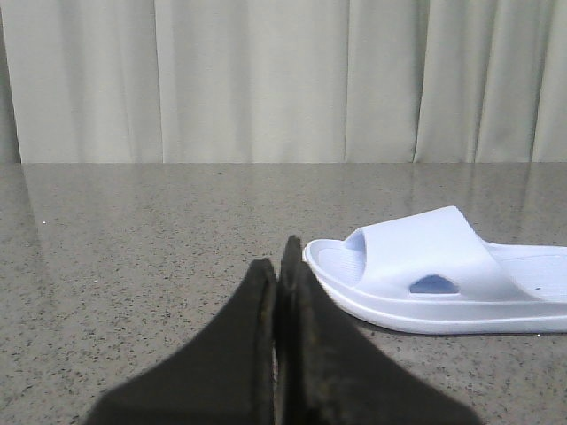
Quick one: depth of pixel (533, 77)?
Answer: Somewhere near 71.0 cm.
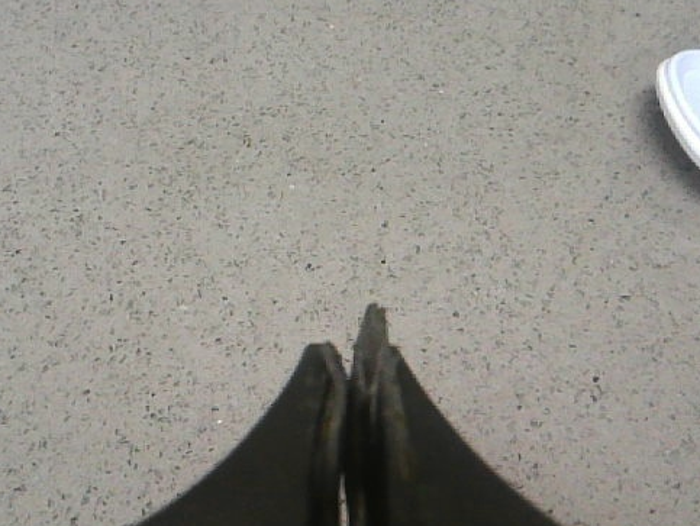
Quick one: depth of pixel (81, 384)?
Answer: Somewhere near 29.0 cm.
